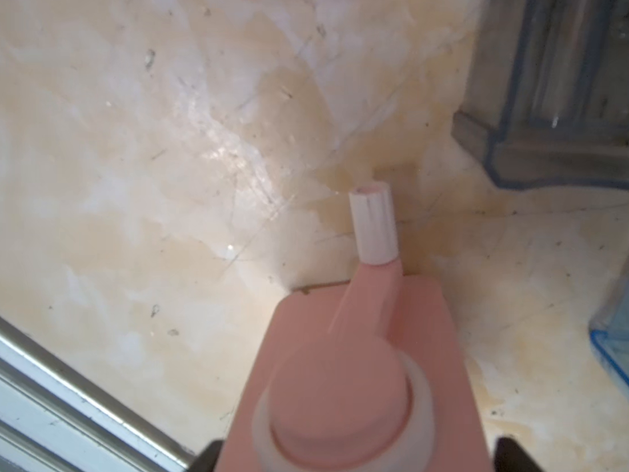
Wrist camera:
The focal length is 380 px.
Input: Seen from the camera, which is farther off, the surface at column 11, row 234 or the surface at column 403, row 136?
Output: The surface at column 11, row 234
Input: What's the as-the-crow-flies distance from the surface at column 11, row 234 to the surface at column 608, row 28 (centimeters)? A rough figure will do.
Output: 19 cm
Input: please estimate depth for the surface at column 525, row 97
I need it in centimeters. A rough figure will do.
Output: 10 cm
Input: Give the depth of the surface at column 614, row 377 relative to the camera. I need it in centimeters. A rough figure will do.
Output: 12 cm
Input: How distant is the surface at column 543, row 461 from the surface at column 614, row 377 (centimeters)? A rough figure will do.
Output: 6 cm
